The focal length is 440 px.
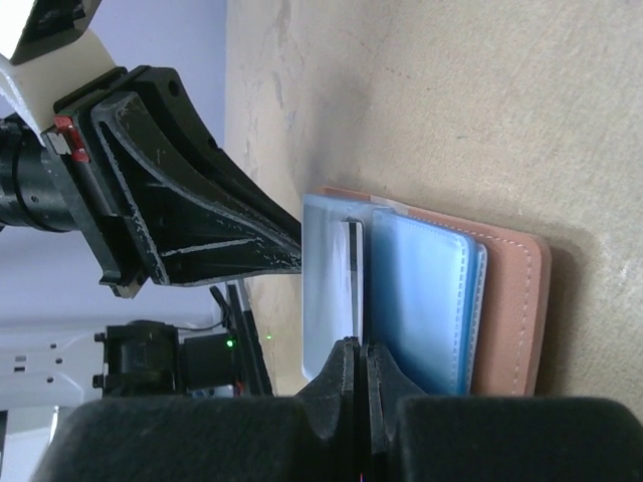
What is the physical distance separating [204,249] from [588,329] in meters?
0.197

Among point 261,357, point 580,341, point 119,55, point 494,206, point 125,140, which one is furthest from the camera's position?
point 119,55

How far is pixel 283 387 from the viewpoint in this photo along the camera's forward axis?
375 mm

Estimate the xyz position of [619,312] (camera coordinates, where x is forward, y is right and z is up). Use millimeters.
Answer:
(78, 58, -14)

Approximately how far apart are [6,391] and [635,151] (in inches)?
20.41

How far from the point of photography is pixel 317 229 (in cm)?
20.3

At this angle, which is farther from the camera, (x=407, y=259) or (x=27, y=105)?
(x=27, y=105)

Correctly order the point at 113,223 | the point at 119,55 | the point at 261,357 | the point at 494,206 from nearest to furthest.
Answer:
the point at 494,206
the point at 113,223
the point at 261,357
the point at 119,55

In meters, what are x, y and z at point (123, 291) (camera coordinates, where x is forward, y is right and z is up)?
(0.232, -0.100, -0.026)

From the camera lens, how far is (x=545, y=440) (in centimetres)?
3.0

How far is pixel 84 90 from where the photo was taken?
7.91 inches

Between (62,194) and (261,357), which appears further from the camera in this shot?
(261,357)

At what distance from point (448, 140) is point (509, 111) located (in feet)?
0.087

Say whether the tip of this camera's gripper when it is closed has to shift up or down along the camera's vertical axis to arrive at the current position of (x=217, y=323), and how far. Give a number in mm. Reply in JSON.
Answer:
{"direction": "down", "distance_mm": 66}

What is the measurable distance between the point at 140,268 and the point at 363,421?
0.180 meters

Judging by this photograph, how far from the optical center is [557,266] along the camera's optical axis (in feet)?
0.303

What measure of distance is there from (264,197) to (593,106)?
175mm

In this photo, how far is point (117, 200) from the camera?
0.207 metres

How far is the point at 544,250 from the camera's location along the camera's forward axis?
0.090 m

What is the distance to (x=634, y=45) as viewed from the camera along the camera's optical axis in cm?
7.3

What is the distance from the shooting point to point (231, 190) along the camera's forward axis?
229mm

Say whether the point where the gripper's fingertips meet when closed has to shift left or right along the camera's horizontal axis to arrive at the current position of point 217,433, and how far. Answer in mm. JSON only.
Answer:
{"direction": "left", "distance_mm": 21}

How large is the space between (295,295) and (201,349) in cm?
24.0

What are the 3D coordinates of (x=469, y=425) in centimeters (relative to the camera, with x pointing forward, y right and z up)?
(3.3, 1.2, -1.5)

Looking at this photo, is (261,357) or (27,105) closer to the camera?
(27,105)

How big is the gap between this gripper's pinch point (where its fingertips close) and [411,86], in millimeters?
93

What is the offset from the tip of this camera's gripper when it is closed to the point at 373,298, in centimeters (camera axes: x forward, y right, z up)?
(0.6, 0.5, 1.8)
